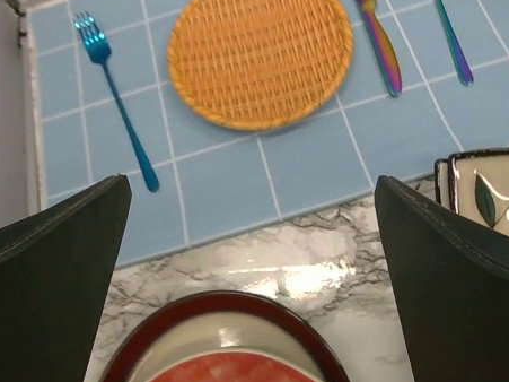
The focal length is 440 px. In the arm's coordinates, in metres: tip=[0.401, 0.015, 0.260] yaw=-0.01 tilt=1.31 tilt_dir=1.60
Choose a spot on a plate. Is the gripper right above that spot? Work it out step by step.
Plate: at (200, 323)
Where the gripper would land: (300, 274)
Gap right in the picture ≈ -0.081 m
Gap up in the picture ≈ -0.038 m
Picture right, in the arm's axes = (cos(yaw), sin(yaw)) = (cos(-0.01), sin(-0.01)) = (1.000, -0.010)
Picture up, in the arm's axes = (-sin(yaw), cos(yaw)) = (0.010, 1.000)
Move = gap right × picture right + gap up × picture up = -0.081 × (1.000, -0.010) + (-0.038) × (0.010, 1.000) = (-0.081, -0.037) m
New position = tip + move = (0.401, 0.015) + (-0.081, -0.037) = (0.320, -0.022) m
Length of the move = √((-0.081)² + (-0.037)²) = 0.089 m
Lined up (within 0.02 m)? 0.089 ≥ 0.02, so no
